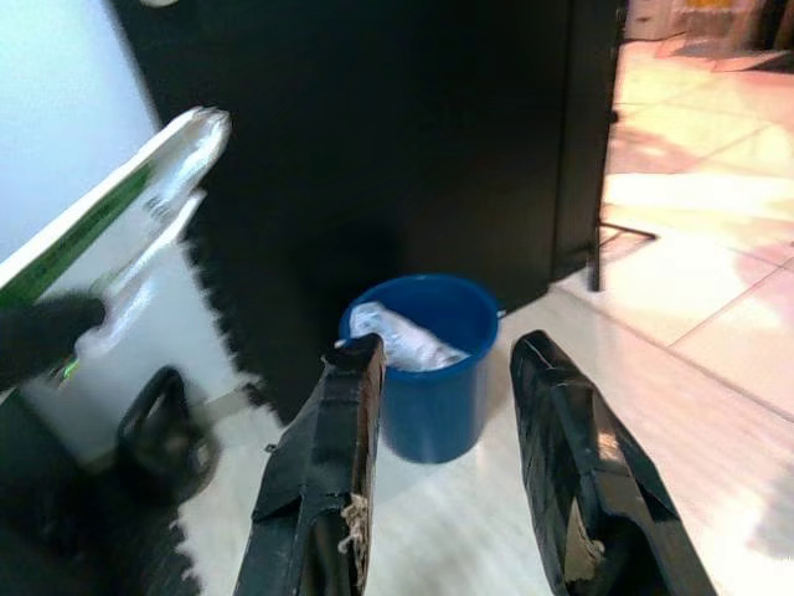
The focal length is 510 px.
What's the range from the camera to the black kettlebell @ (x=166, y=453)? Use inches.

34.5

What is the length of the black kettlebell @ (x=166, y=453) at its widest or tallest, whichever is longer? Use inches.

8.0

